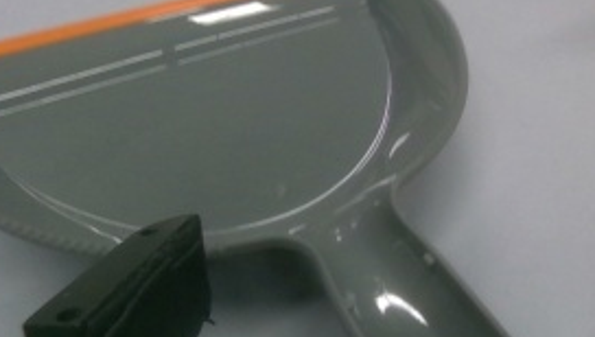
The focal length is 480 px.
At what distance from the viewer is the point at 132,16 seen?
0.712 ft

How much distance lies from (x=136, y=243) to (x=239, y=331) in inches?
2.48

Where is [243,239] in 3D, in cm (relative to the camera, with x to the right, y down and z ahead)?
(-1.6, 2.2, 14.8)

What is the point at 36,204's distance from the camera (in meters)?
0.160

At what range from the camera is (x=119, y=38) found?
0.683 ft

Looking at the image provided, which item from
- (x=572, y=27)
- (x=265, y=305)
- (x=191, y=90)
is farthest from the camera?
(x=572, y=27)

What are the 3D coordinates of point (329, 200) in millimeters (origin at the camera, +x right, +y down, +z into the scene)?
(11, 11, 161)

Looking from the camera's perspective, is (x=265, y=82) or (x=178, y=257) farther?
(x=265, y=82)

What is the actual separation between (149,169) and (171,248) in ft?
0.305

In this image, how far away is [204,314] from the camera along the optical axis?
0.090 meters

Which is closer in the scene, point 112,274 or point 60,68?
point 112,274

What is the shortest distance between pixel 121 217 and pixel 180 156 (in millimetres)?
30

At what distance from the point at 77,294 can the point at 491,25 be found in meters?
0.221

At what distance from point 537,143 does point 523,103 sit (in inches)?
0.88

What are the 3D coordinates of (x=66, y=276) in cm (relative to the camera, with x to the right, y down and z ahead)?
(-6.5, 3.1, 14.4)

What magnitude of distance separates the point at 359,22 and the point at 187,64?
7.9 cm

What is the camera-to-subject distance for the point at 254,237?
15.0 cm

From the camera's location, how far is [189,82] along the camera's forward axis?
7.71 inches

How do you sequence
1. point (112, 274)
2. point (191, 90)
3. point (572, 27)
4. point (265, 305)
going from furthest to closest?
point (572, 27) → point (191, 90) → point (265, 305) → point (112, 274)

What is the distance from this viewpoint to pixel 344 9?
8.86 inches

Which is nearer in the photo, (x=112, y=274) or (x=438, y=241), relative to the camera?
(x=112, y=274)

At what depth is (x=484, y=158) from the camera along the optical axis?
0.574 feet

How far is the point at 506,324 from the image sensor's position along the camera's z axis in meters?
0.134
